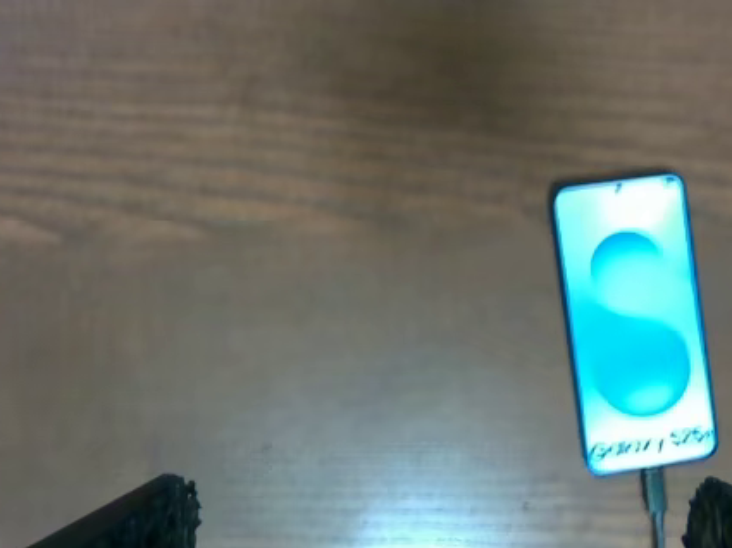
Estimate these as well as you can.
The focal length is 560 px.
the phone width (real) (cm) = 8
length of the phone (cm) = 16
